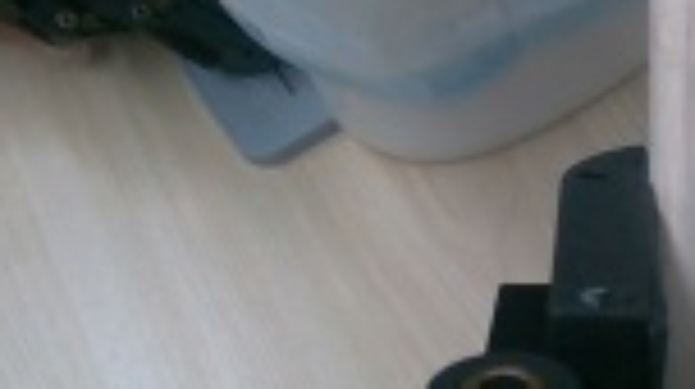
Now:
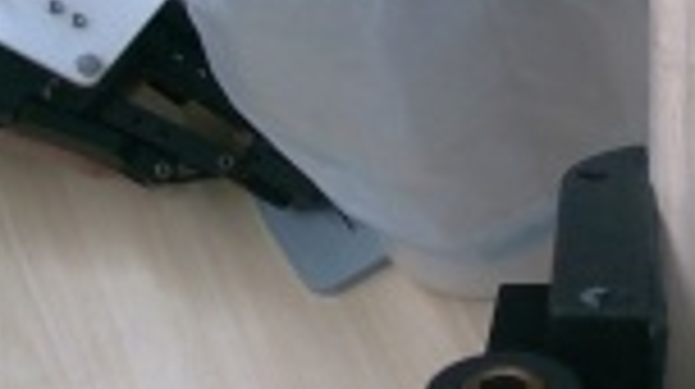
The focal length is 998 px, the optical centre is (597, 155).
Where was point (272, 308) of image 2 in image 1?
[206, 182]
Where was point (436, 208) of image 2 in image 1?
[365, 12]
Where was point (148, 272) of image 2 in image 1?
[67, 149]
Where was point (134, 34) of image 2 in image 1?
out of view
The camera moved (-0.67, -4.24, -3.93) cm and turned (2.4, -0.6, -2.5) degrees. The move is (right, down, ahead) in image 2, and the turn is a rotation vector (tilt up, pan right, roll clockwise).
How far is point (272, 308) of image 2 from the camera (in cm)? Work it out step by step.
In image 1: (206, 182)
Lens distortion: small
With the camera's turn undone = (206, 182) rotated by (-2.4, 0.6, 2.5) degrees = (216, 207)
Disparity in y = 207 - 308 = -101 px
Pixels from centre = 207 - 155 = 52 px
Depth = (focal length · move down - pixels from centre · move ahead) / disparity = (998 · (-4.24) - 52 · (-3.93)) / (-101) = (-4231.52 - (-204.36)) / (-101) = -4027.16 / (-101) = 39.9 cm
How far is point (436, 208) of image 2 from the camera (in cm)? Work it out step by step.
In image 1: (365, 12)
Lens distortion: small
With the camera's turn undone = (365, 12) rotated by (-2.4, 0.6, 2.5) degrees = (383, 45)
Disparity in y = 45 - 208 = -163 px
Pixels from centre = 45 - 155 = -110 px
Depth = (focal length · move down - pixels from centre · move ahead) / disparity = (998 · (-4.24) - (-110) · (-3.93)) / (-163) = (-4231.52 - 432.3) / (-163) = -4663.82 / (-163) = 28.6 cm
